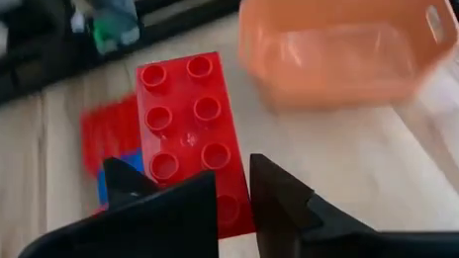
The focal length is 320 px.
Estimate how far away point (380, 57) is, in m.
0.292
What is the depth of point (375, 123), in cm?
26.3
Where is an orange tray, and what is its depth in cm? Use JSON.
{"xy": [350, 32], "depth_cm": 31.2}
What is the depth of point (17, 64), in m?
0.372
